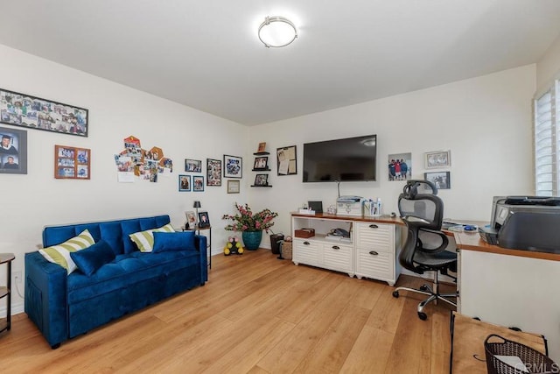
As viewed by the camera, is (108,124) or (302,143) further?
(302,143)

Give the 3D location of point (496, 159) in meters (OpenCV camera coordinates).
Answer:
(2.49, -0.31, 2.64)

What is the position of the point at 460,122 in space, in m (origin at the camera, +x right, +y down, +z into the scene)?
(2.23, -0.80, 2.84)

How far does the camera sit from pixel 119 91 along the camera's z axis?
294cm

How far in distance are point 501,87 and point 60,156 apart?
4.94 m

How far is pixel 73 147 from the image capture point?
2.55 m

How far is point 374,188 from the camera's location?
3.44 m

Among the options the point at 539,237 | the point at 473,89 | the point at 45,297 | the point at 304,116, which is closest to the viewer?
the point at 539,237

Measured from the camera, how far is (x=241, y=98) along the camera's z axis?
3395mm

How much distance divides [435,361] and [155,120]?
3.98 meters

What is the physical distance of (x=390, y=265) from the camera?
2811 mm

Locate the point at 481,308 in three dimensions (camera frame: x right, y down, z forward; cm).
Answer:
(139, 84, 159)

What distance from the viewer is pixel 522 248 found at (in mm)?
1455

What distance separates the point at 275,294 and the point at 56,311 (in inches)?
73.4

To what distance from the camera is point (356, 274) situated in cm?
306

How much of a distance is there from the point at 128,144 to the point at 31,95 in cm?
94

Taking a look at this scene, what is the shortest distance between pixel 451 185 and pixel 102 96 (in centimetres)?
442

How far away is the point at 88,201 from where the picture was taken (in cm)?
267

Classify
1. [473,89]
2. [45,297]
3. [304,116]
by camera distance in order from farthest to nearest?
[304,116] → [473,89] → [45,297]

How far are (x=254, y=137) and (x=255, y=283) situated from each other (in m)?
2.99

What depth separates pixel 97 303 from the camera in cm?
193

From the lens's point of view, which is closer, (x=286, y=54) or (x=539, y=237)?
(x=539, y=237)

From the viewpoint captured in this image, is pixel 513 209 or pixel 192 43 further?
pixel 192 43
